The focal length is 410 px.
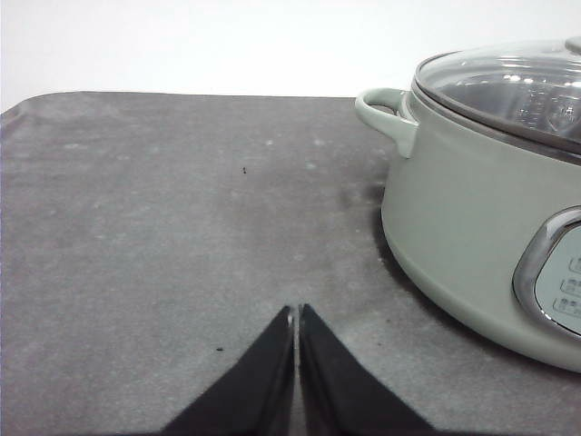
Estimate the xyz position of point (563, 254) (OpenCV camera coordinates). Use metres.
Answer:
(0.125, 0.018, 0.198)

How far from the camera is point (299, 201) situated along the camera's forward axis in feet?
1.376

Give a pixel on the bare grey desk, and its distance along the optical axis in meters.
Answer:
[162, 236], 0.359 meters

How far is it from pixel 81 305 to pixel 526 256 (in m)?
0.280

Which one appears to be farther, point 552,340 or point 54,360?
point 54,360

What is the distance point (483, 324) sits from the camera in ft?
0.818

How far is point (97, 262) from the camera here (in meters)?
0.325

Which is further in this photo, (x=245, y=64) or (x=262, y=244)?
(x=245, y=64)

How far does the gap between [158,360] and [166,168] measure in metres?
0.268

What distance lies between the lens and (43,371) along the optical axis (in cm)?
24.2

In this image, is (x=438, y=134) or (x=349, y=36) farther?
(x=349, y=36)

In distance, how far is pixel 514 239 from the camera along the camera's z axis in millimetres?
213

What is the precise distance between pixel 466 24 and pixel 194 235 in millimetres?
601

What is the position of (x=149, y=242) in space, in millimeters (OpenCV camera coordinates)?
(-129, 22, 350)

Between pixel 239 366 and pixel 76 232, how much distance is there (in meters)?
0.324

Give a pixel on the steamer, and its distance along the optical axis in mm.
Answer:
(481, 209), 223 mm

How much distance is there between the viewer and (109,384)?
237 millimetres

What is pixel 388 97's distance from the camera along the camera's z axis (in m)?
0.314

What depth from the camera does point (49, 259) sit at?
1.073ft
